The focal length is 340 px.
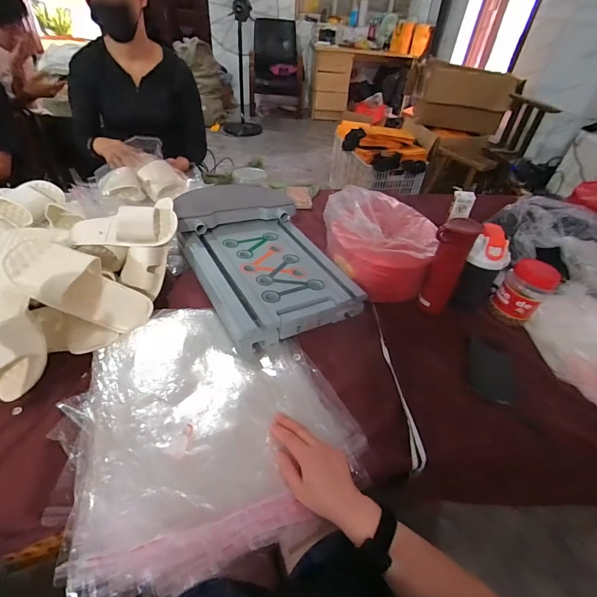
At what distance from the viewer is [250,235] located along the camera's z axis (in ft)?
3.01

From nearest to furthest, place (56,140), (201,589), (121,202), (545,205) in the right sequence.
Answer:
(201,589) < (121,202) < (545,205) < (56,140)

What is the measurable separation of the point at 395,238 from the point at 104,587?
0.78 m

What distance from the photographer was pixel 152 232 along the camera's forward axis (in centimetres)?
73.5

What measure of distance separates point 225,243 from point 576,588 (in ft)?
4.84

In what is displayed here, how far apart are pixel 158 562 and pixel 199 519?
59mm

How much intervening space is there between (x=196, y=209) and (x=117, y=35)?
0.67m

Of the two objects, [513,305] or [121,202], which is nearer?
[513,305]

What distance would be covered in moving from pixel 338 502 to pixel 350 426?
129mm

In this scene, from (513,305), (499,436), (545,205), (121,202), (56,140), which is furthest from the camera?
(56,140)

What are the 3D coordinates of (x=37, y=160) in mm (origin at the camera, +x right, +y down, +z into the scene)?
(-1279, -676, 1666)

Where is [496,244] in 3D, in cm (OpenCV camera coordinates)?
(41.8, -11.5, 71.9)

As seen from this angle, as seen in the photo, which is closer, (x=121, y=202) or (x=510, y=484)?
(x=510, y=484)

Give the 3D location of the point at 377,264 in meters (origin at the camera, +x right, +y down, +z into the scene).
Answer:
(0.184, -0.080, 0.795)

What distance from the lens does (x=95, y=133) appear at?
130.3 cm

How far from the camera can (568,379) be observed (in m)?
0.73

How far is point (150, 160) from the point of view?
3.787 ft

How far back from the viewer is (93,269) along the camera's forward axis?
69.3 centimetres

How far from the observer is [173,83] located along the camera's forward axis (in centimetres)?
127.6

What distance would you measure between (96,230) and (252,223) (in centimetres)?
37.9

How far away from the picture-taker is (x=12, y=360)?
1.891 feet

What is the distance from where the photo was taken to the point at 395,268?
80.0 centimetres

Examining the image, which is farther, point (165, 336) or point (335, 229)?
point (335, 229)
